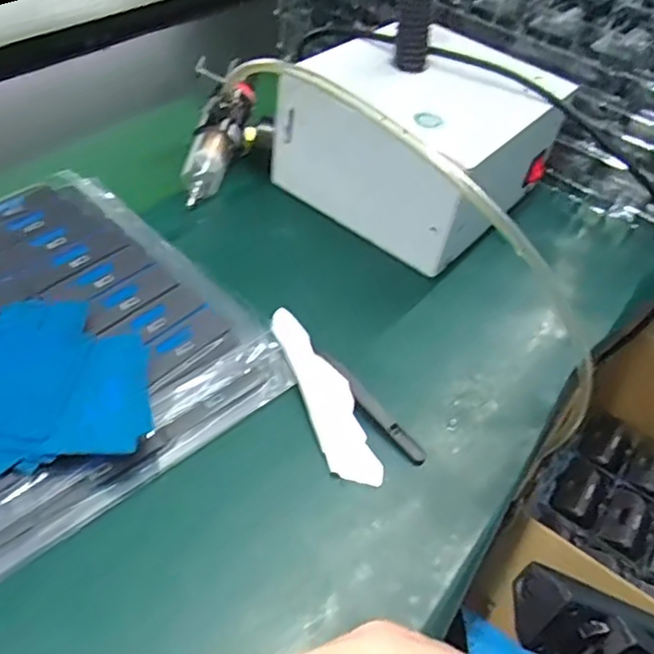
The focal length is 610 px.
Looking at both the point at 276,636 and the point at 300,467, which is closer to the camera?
the point at 276,636

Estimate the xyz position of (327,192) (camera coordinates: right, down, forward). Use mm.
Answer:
(0, -110, 500)

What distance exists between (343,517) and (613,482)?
0.549 m

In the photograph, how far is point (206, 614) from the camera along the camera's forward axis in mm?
293

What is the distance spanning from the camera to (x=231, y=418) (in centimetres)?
36.5

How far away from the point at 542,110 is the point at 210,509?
37.9cm

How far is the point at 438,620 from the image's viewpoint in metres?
0.301

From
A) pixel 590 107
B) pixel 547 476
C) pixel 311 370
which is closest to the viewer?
pixel 311 370

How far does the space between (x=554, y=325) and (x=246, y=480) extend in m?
0.241

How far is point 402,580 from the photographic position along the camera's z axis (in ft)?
1.029

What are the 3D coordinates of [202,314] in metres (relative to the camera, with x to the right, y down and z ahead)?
(-0.080, -0.008, 0.393)

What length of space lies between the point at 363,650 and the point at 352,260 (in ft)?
1.070

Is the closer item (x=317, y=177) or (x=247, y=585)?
(x=247, y=585)

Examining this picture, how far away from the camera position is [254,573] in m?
0.305

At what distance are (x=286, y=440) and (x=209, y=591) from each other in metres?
0.094

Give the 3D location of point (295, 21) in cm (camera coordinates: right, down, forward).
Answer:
(-3.5, -34.3, 68.4)

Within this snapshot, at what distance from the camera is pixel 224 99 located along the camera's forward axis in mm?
502

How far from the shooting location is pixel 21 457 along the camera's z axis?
0.309m

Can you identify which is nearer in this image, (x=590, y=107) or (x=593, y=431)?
(x=590, y=107)

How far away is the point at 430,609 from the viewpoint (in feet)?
0.997

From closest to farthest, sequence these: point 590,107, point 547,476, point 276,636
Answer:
point 276,636 → point 590,107 → point 547,476

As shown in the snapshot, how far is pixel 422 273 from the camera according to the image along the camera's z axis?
478 mm

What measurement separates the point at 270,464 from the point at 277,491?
18mm
